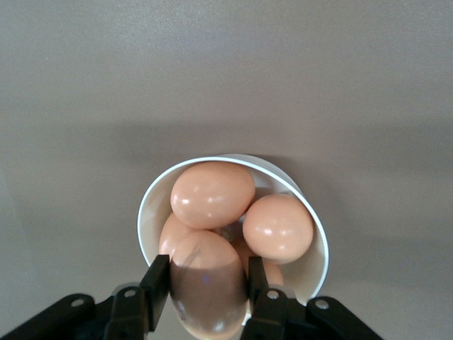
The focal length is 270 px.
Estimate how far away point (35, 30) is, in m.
0.204
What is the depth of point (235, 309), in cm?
13.5
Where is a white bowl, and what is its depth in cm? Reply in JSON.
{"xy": [304, 275], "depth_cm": 17.5}
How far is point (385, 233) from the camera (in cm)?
18.6
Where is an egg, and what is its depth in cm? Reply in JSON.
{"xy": [213, 193], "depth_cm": 15.9}
